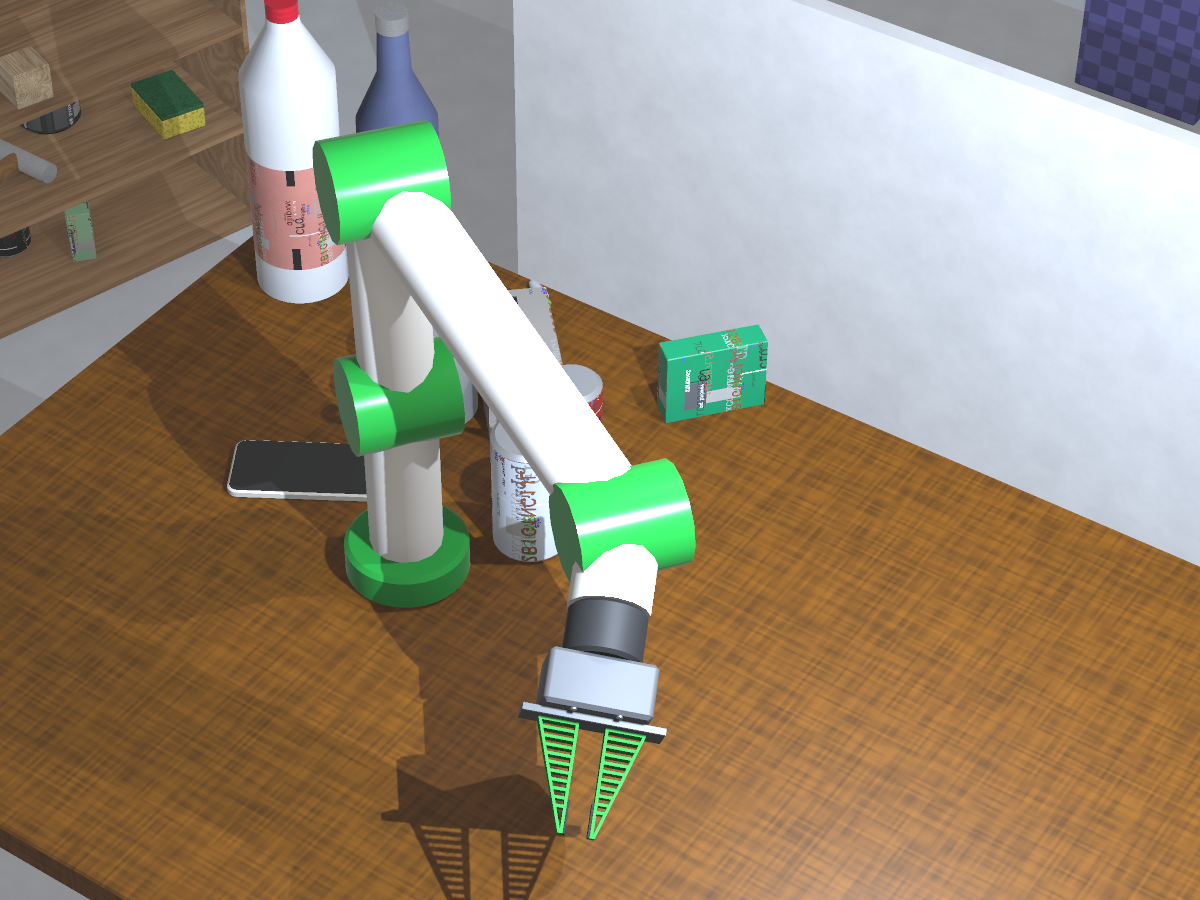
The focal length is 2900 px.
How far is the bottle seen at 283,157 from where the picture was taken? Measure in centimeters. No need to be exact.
264 cm
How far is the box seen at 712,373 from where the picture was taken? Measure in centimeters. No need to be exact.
260 cm
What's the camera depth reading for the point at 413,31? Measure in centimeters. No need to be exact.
430 cm
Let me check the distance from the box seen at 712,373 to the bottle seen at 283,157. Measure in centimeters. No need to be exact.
44 cm
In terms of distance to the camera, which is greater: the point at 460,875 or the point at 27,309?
The point at 27,309
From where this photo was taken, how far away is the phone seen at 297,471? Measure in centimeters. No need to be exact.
256 cm
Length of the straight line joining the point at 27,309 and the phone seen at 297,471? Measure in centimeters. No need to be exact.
134 cm
